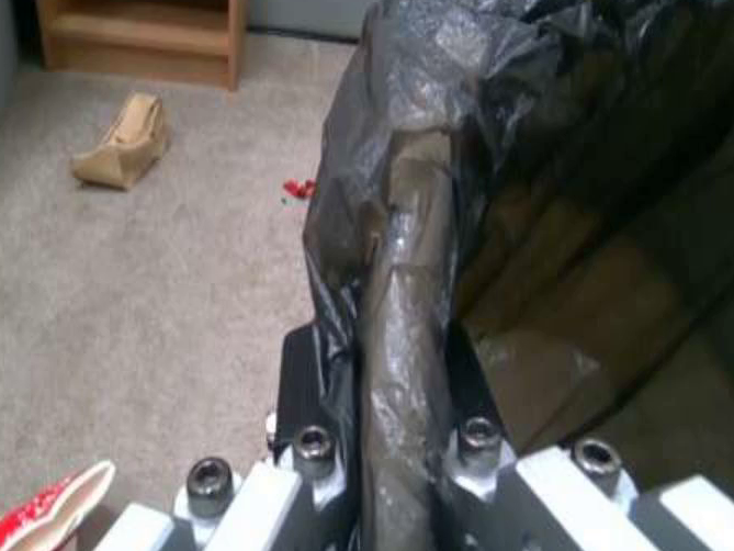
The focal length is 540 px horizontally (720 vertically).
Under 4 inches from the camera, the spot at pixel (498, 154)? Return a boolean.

False

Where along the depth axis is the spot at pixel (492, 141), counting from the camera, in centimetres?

16.3 centimetres.

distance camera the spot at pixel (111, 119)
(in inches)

38.2 inches.

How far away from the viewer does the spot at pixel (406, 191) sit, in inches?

5.7 inches.

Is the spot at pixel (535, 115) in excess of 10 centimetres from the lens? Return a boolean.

True

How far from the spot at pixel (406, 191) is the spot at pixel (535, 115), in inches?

2.2 inches.

